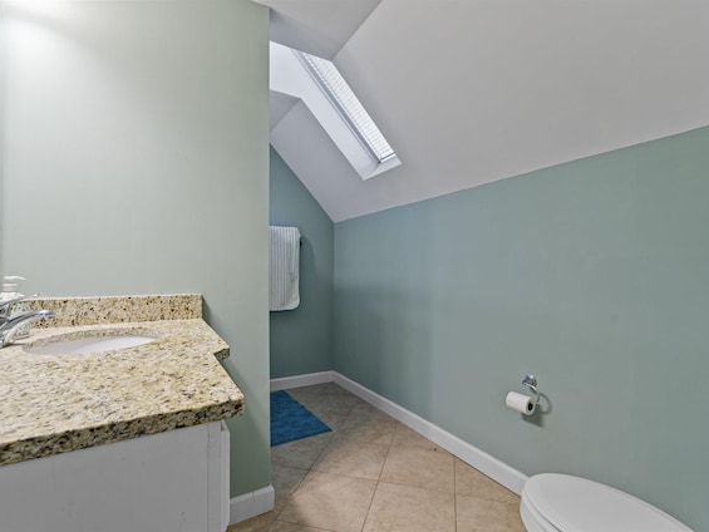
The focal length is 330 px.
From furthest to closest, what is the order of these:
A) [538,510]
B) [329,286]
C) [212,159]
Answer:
[329,286]
[212,159]
[538,510]

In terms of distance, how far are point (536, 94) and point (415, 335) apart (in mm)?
1565

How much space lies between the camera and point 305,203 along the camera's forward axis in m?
3.31

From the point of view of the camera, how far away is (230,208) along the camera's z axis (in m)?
1.51

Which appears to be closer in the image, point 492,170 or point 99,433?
point 99,433

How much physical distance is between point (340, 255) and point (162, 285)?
2.05 meters

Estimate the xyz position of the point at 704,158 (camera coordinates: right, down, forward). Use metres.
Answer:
(1.14, -0.35, 1.07)

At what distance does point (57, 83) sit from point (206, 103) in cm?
50

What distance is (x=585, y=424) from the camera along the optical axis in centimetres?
139

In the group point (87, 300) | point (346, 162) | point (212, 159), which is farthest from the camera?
point (346, 162)

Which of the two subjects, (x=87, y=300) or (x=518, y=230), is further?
(x=518, y=230)

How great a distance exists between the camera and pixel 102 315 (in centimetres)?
127

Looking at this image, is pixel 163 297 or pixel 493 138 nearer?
pixel 163 297

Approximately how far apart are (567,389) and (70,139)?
2.25 meters

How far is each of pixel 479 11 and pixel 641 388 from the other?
5.06 ft

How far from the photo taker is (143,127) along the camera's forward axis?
136 cm

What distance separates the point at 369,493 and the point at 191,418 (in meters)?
1.49

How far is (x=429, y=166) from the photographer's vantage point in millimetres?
2005

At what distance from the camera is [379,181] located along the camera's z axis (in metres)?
2.48

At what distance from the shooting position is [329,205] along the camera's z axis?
325cm

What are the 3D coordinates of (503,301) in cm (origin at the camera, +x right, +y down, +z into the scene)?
(78, 19, 173)

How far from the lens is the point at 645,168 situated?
3.98 feet

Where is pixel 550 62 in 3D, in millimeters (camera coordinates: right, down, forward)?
(735, -765, 1238)
